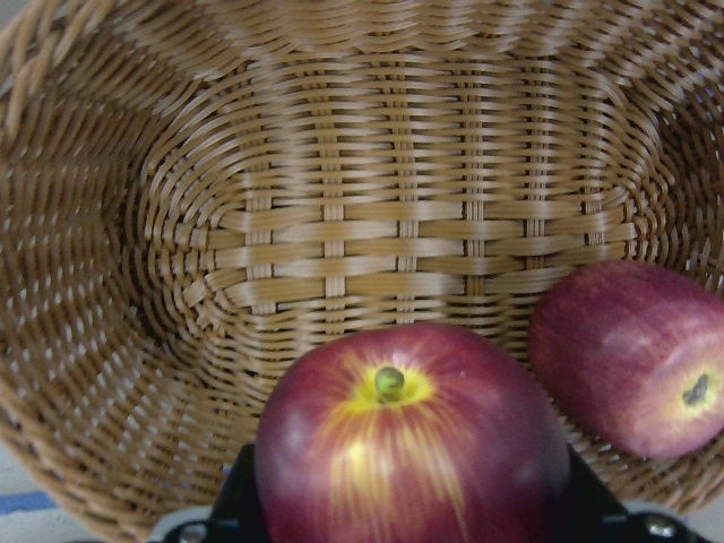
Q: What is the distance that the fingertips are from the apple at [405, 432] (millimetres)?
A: About 48 millimetres straight-line.
